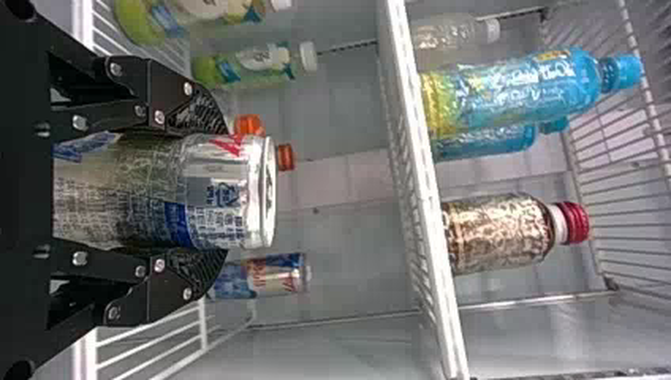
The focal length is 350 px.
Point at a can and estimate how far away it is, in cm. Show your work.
Pixel: (271, 276)
Opposite edges: (260, 258), (264, 296)
Apparent size = sqrt((264 - 260)**2 + (296 - 258)**2) = 38 px
Physical size ~ 4.7 cm
Depth = focal length * physical size / apparent size = 350 * 4.7 / 38 = 43.3 cm
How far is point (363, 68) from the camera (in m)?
0.62
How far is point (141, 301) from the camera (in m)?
0.12
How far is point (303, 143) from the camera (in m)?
0.62
